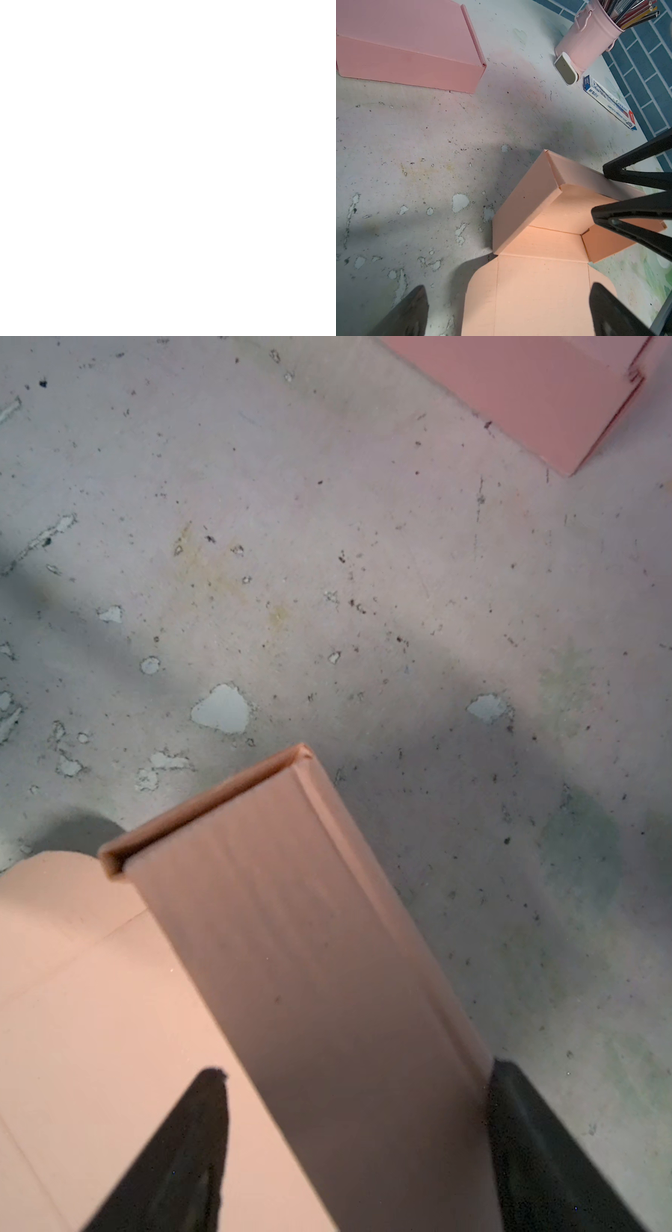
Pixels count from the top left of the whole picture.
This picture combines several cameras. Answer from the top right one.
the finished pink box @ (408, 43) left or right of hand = left
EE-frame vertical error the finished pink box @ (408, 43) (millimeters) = up 121
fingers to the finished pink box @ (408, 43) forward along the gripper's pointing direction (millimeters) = 171
